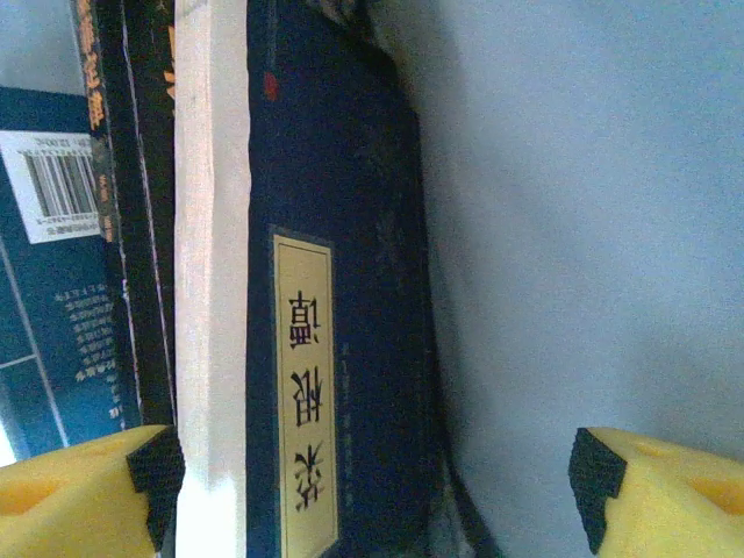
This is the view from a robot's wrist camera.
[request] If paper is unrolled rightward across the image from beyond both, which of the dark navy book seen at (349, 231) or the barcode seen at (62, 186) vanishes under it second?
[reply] the dark navy book
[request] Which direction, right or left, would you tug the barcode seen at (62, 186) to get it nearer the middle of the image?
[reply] right
